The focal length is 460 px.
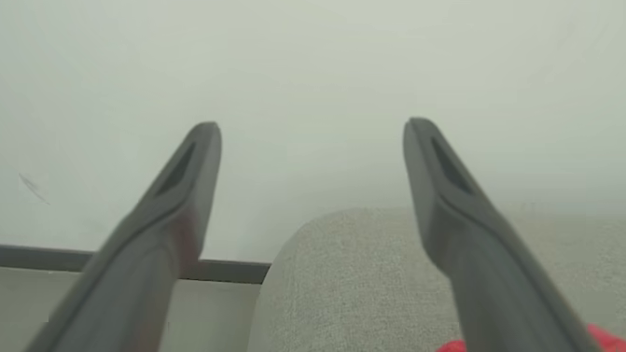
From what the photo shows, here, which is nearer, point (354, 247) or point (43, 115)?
point (354, 247)

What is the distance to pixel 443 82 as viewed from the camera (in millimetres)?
647

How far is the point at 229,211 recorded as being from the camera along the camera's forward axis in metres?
0.785

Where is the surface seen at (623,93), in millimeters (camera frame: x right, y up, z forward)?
(428, 113, 641)

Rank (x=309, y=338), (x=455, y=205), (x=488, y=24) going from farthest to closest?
(x=488, y=24)
(x=309, y=338)
(x=455, y=205)

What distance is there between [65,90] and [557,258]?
67.5 centimetres

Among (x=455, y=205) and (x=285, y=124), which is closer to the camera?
(x=455, y=205)

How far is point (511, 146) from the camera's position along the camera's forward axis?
0.699 meters

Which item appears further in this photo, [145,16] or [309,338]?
[145,16]

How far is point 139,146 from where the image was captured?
0.722m

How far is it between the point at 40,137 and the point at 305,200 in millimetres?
442

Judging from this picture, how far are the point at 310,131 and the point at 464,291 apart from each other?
2.060 feet

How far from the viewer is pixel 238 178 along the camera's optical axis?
0.752 meters

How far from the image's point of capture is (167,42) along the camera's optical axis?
0.632 meters

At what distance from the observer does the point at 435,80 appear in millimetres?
646

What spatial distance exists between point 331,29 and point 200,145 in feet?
1.806

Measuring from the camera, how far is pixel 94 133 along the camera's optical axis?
711 millimetres

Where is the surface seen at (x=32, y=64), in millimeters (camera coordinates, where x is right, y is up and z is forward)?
(-416, 165, 653)

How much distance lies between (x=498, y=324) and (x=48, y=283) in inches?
36.61

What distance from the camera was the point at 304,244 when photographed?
46.3 cm

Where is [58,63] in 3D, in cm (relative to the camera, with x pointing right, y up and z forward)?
(-37.4, 16.7, 65.1)

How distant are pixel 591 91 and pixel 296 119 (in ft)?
1.352

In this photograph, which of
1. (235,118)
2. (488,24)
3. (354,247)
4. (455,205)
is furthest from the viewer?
(235,118)
